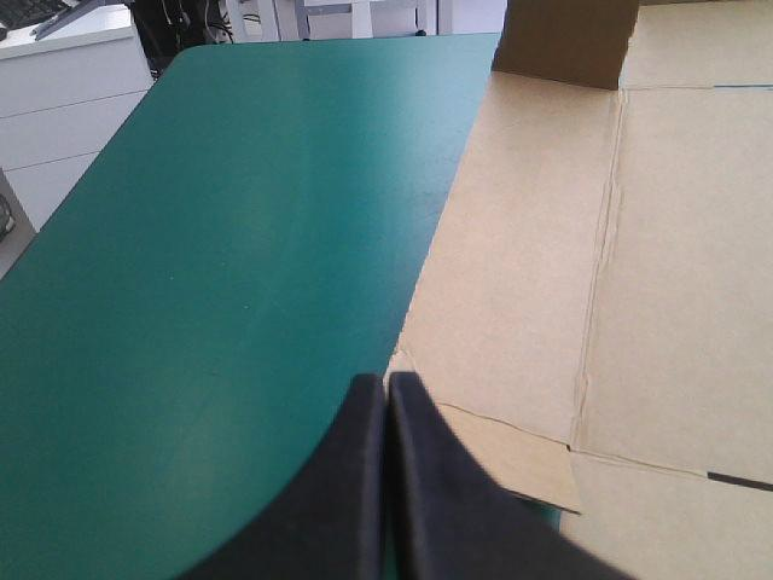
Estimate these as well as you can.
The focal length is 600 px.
fingers to the teal-green table cover at x=218, y=242 forward along the gripper's pointing direction	0.31 m
fingertip-to-teal-green table cover at x=218, y=242 lateral offset	0.12 m to the left
